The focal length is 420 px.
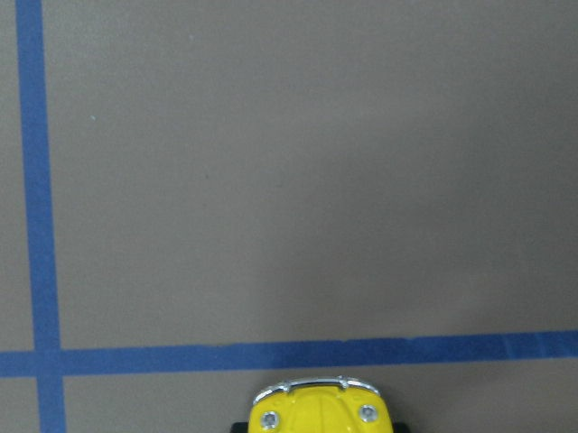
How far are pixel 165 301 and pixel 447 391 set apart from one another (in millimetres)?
112

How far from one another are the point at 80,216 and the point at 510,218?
0.534 ft

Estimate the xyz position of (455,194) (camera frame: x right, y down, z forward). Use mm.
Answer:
(62, -9, 157)

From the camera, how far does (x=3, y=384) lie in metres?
0.162

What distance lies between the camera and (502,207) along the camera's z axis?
15.6 centimetres

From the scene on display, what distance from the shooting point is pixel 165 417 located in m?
0.161

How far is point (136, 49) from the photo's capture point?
6.28 inches

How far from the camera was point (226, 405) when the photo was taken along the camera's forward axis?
16.0 cm

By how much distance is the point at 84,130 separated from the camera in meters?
0.160

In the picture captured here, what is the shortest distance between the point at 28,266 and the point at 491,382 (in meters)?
0.182

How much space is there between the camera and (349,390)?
0.462 ft

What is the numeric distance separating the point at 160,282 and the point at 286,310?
0.162 feet

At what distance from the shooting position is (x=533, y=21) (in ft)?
0.508

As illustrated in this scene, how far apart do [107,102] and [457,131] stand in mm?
133

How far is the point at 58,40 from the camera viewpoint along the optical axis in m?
0.160

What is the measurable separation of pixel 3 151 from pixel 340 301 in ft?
0.466

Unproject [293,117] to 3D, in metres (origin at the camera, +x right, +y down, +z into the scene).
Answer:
(0.002, -0.038, 0.158)

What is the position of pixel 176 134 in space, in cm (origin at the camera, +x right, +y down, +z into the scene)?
(-4.3, -3.2, 15.9)
